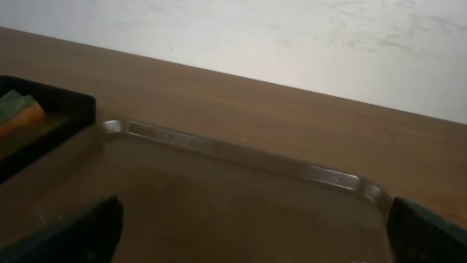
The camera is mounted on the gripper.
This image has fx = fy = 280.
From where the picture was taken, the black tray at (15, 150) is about 29.8 cm away.
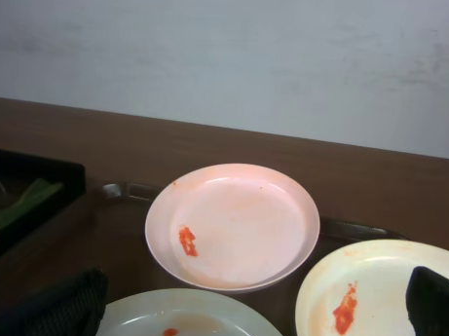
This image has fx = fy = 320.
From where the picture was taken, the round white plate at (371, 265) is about 30.8 cm away.
